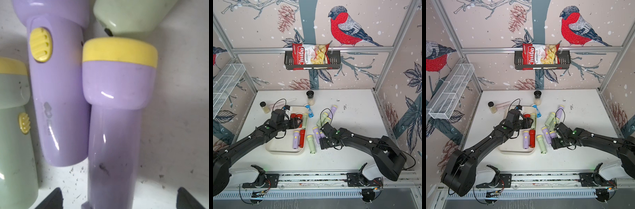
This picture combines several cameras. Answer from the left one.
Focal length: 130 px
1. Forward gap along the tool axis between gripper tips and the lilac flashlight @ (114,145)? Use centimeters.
0.6 centimeters more.
